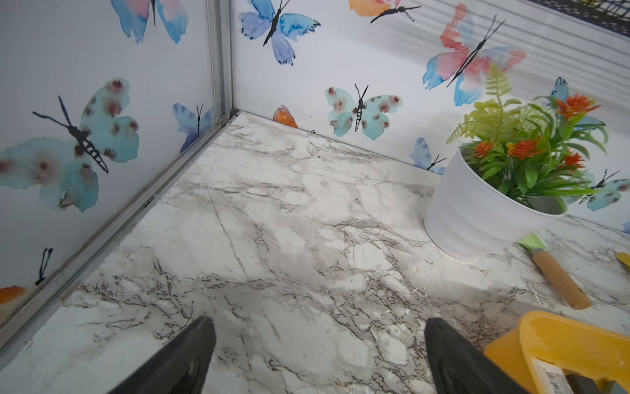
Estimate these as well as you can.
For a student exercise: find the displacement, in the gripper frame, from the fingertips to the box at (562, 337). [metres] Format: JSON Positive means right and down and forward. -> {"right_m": 0.247, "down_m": 0.126, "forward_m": 0.077}
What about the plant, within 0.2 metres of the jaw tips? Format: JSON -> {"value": false}
